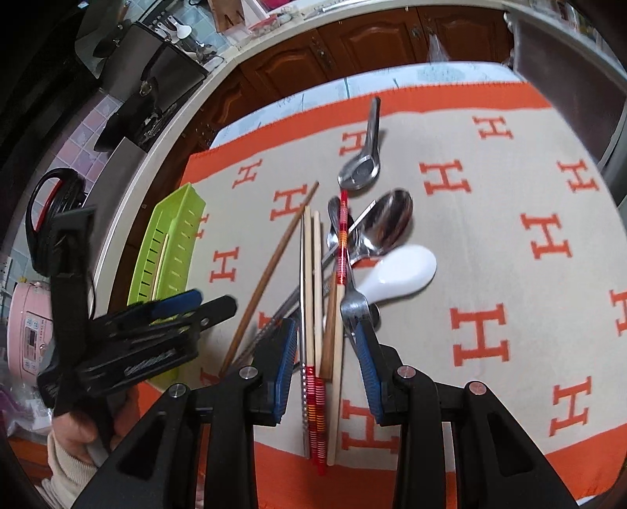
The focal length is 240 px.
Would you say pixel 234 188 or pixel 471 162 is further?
pixel 234 188

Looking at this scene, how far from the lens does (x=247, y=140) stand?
38.1 cm

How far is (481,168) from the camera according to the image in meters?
0.189

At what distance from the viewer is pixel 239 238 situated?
0.285 meters

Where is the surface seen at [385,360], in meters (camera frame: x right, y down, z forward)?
(0.025, 0.037, 0.091)

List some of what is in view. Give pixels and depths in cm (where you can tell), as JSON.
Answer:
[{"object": "cloth", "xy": [510, 242], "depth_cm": 15.7}, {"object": "fork", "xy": [354, 305], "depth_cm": 17.5}, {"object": "white ceramic spoon", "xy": [400, 275], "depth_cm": 17.5}, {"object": "red-banded chopstick", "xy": [343, 238], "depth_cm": 20.2}, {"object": "pink appliance", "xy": [27, 333]}, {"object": "metal soup spoon", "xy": [362, 163], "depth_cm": 24.0}]

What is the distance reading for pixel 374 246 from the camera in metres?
0.196

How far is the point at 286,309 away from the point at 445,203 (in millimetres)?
177

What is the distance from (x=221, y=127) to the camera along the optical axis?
638mm

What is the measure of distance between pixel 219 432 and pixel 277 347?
47 mm

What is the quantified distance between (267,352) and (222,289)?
0.658 ft

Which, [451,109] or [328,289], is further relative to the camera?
[451,109]

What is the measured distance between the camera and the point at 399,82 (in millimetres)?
297

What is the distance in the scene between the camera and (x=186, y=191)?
31.6 cm

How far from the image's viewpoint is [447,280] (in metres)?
0.172

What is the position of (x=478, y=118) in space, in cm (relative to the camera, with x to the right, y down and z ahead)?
(19.0, -18.6, 20.8)

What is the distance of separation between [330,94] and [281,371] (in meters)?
0.449

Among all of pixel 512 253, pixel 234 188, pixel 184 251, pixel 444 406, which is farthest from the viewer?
pixel 234 188
